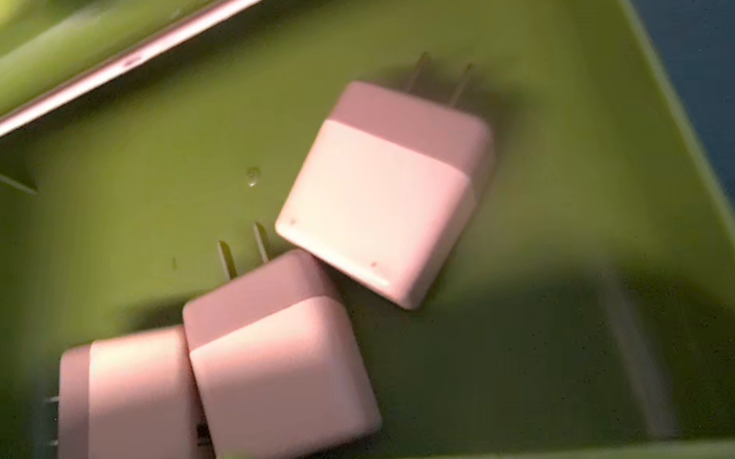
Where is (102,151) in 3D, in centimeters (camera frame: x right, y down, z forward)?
(-9.2, -2.6, 16.8)

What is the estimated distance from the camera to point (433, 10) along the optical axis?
150mm

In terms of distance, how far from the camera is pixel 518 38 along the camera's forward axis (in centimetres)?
14.5

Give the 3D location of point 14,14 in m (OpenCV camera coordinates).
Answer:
(-0.058, -0.034, 0.077)

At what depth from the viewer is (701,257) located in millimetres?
111

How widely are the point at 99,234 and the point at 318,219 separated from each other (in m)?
0.082

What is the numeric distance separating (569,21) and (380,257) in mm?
65

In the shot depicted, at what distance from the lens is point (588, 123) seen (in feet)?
0.450

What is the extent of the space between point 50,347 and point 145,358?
0.149 ft

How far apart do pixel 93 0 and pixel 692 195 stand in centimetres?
11.7

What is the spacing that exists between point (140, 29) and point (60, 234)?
0.293ft

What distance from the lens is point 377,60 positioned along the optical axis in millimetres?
152

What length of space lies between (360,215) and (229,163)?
2.03 inches

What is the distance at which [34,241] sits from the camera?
0.158m

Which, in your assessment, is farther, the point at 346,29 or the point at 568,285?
the point at 346,29

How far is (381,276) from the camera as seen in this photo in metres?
0.135

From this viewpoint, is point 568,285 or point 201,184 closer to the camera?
point 568,285

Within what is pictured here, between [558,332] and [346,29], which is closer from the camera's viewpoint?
[558,332]

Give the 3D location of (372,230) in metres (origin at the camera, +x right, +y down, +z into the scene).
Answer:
(0.000, 0.000, 0.137)

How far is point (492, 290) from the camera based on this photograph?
138 mm

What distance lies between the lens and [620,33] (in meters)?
0.123
